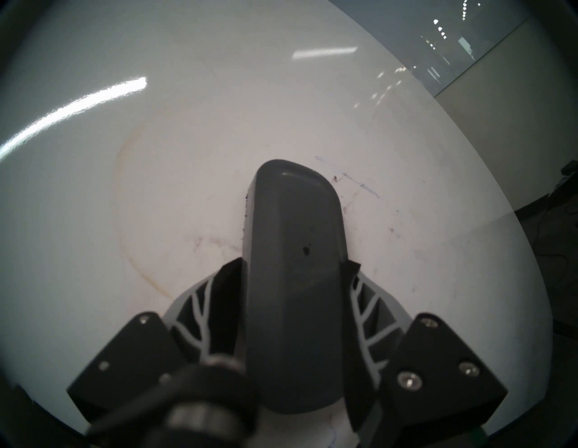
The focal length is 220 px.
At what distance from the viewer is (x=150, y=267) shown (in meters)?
0.094

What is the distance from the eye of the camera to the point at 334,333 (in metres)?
0.103

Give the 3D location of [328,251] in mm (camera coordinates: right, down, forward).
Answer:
(21, 14, 114)

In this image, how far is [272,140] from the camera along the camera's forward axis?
15.6cm

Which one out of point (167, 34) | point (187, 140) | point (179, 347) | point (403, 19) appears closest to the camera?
point (179, 347)

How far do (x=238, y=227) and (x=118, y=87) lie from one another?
0.121 metres

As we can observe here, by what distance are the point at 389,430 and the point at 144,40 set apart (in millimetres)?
261

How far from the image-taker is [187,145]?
124mm

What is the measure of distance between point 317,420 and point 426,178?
266 millimetres

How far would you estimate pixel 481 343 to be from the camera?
191 mm

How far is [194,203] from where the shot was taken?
0.373 ft

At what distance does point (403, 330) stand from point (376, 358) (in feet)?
0.050

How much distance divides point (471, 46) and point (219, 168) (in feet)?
6.516

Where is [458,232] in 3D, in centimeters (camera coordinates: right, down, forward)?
(20.5, 1.0, 24.2)

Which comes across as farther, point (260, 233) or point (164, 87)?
point (164, 87)

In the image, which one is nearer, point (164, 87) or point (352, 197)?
point (164, 87)

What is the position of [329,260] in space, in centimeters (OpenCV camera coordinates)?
(2.2, 1.8, 11.3)

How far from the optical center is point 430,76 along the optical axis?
1380 mm

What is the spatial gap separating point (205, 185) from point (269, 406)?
0.112 metres

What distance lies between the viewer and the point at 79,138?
0.313 feet

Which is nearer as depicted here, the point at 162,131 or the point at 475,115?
the point at 162,131

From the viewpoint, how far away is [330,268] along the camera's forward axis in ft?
0.367

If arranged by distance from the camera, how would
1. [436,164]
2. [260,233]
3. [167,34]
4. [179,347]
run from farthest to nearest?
[436,164]
[167,34]
[260,233]
[179,347]
